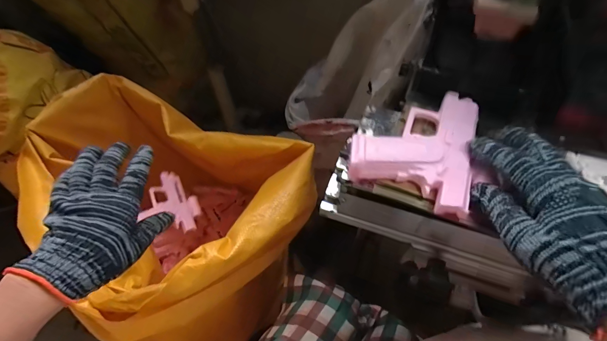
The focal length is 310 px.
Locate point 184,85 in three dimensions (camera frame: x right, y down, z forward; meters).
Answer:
(-0.447, -0.320, 1.182)

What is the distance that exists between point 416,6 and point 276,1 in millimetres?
877

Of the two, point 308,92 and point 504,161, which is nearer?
point 504,161

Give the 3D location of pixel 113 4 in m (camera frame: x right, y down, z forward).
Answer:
(-0.544, -0.474, 0.897)

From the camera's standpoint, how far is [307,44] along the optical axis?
4.465 ft

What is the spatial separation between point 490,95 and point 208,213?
0.775m

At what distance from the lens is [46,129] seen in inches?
22.31

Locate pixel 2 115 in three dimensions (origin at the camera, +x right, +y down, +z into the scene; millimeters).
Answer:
(-678, -124, 707)

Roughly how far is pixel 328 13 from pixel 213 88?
0.600 meters

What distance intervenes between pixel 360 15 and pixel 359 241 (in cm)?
54.5

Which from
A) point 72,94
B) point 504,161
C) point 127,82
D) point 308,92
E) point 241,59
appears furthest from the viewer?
point 241,59

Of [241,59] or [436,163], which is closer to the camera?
[436,163]

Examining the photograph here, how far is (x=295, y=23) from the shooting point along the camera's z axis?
1314 mm

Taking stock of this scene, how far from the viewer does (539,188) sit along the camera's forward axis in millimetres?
214

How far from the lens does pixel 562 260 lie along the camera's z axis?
19.1 cm

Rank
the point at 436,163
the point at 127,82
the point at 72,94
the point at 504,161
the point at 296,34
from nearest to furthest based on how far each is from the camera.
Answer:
the point at 504,161 → the point at 436,163 → the point at 72,94 → the point at 127,82 → the point at 296,34

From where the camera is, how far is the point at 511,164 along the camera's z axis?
23.5 cm

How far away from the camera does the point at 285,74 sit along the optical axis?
1.337 meters

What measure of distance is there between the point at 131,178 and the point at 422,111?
0.999 feet

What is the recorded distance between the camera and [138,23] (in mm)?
970

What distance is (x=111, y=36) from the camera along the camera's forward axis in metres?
1.021

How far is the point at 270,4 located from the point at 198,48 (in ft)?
1.160
